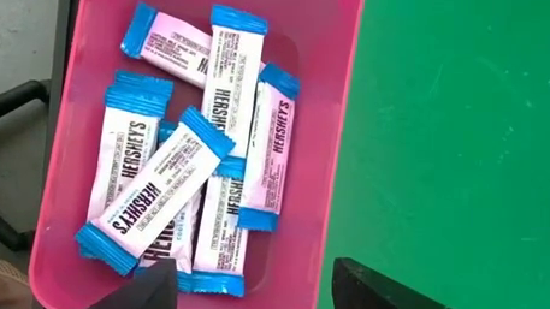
Input: Looking at the image, is the pink tray at x=320, y=177 situated on the gripper's left or right?
Output: right
Input: remaining fingertip advance to the pink tray at x=320, y=177?
Output: 0.090 m
Input: What is the up/down distance the TCP must travel in the tool frame to align with the pink tray at x=320, y=177?
Output: up 0.003 m
